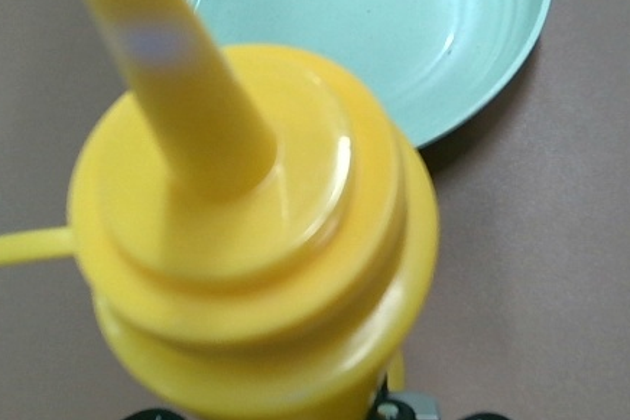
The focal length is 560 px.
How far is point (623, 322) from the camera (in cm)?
20.1
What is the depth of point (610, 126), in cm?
23.3
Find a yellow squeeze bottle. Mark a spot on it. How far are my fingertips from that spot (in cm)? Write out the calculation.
Where the fingertips would meet: pixel (339, 371), depth ≈ 16.4 cm
Yellow squeeze bottle: pixel (252, 208), depth ≈ 6.3 cm
Forward = object depth − fingertip depth = 6.3 − 16.4 = -10.1 cm
Right of the fingertips ≈ -0.3 cm
Down from the fingertips ≈ -5.5 cm
Distance = √(forward² + right² + down²) = √((-10.1)² + (-0.3)² + (-5.5)²) = 11.5 cm
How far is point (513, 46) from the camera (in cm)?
23.4
